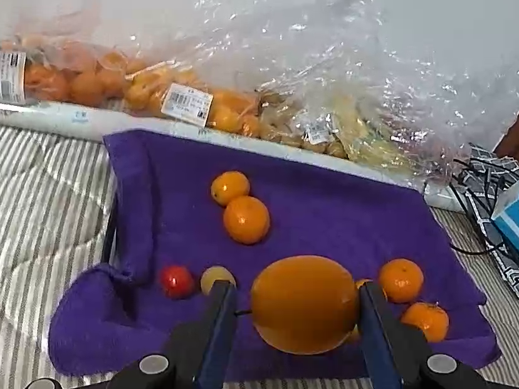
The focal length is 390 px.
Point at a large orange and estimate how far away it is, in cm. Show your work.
Location: (304, 299)
Edge pixels: (251, 305), (358, 305)
Apparent size = 358 - 251 = 107 px
True size ≈ 3.2 cm
Distance from the camera = focal length · true size / apparent size = 390 · 3.2 / 107 = 11.7 cm
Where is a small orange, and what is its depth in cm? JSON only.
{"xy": [402, 279], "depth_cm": 33.5}
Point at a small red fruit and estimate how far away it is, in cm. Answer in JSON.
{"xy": [175, 279], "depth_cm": 25.8}
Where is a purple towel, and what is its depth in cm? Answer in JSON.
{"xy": [116, 316], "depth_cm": 21.5}
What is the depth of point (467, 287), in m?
0.35
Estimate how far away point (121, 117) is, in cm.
35.0
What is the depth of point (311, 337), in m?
0.11
